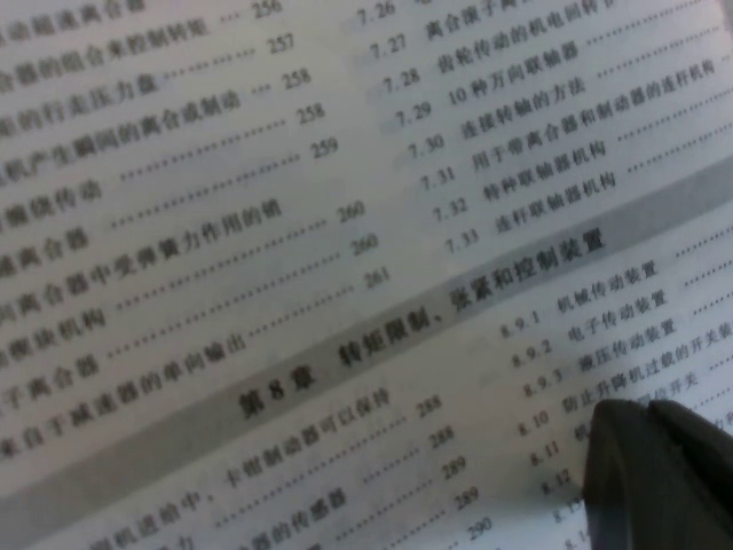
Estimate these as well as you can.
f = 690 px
Q: Say whether the spot at pixel [389, 473] sits closer to the lens than the spot at pixel [659, 494] does.
A: No
B: Yes
A: A
Q: the camera and the spot at pixel [190, 311] less than 2.2 inches apart?
A: No
B: Yes
A: A
Q: Say the depth of the spot at pixel [537, 166].
A: 5 inches
B: 3 inches
C: 2 inches
D: 8 inches
A: A
